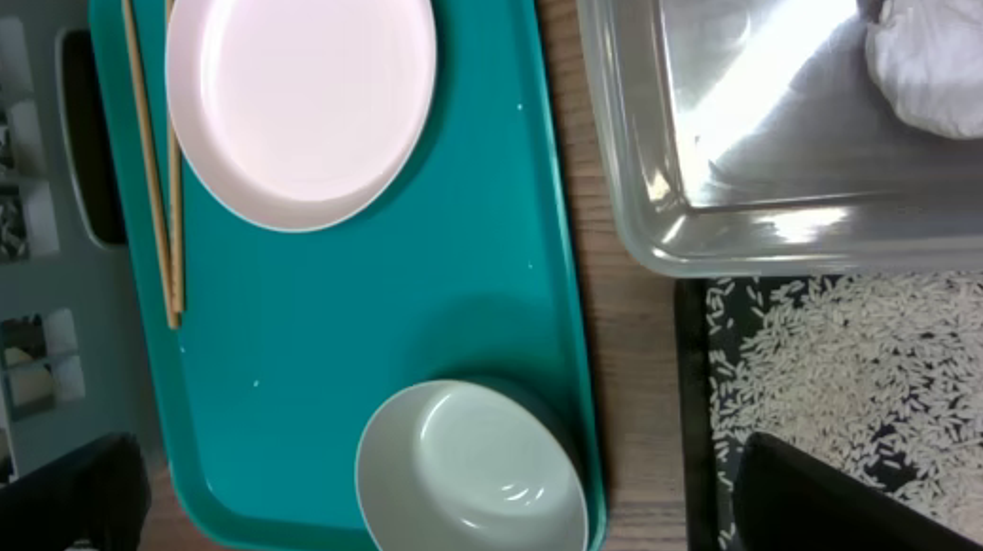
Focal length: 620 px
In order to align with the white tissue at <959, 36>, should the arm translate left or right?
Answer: right
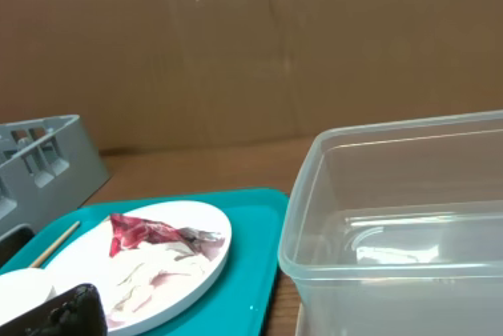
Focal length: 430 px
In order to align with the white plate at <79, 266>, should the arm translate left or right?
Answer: left
